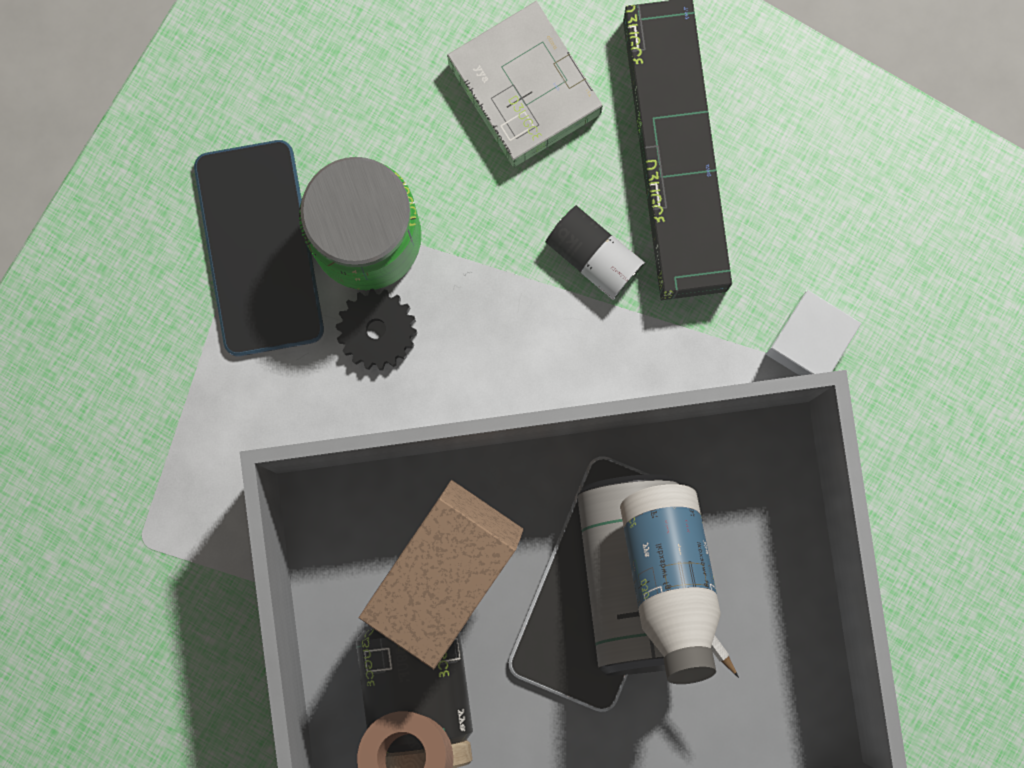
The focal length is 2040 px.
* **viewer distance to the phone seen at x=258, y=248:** 1.39 m
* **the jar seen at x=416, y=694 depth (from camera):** 1.30 m
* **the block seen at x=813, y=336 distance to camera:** 1.36 m
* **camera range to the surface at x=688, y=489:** 1.26 m
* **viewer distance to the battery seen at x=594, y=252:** 1.37 m
